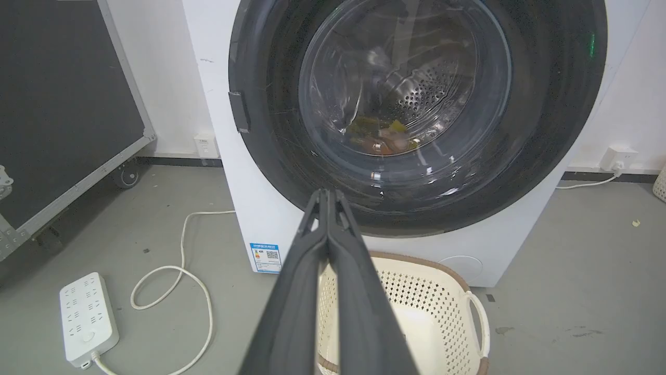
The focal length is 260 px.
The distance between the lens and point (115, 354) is 53.5 cm.
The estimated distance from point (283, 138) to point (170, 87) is 84.8 cm.
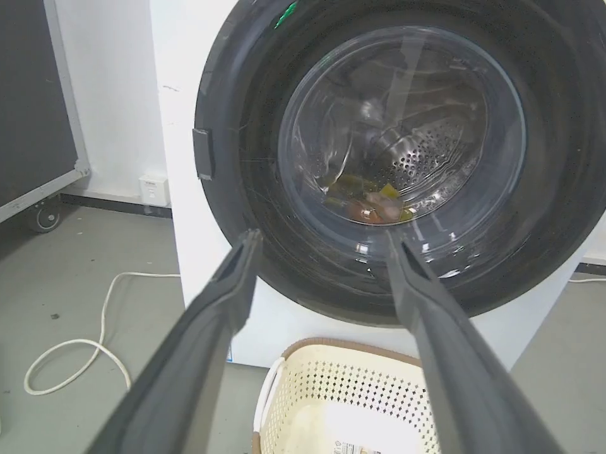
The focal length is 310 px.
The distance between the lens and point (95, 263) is 94.4 cm.
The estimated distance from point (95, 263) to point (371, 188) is 87.8 cm.
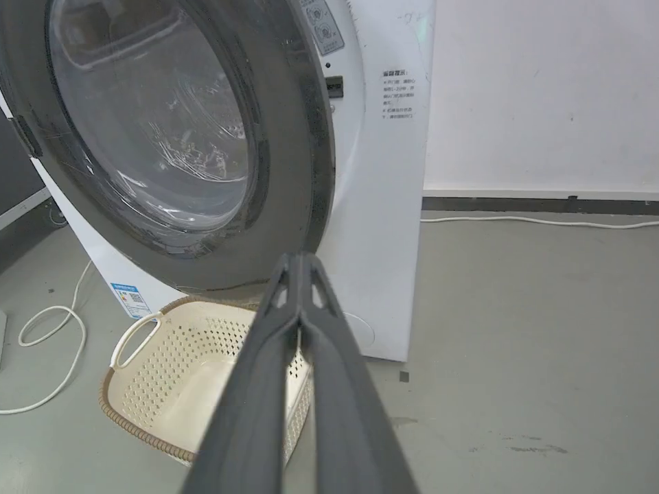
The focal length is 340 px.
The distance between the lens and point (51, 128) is 42.4 cm.
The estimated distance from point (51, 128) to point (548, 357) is 88.1 cm.
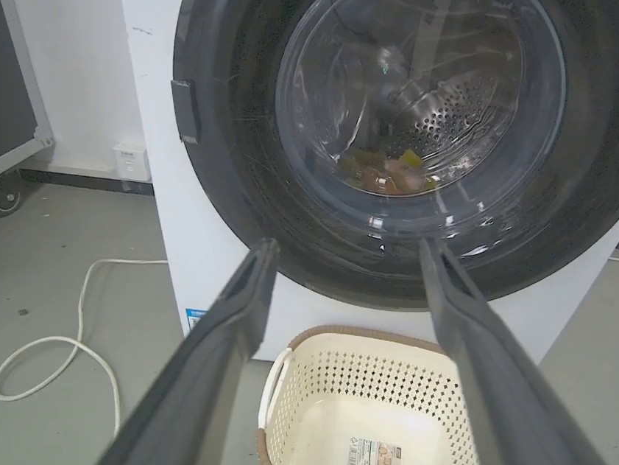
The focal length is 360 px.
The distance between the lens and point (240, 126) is 39.8 cm.
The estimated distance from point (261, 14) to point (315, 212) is 22.3 cm.
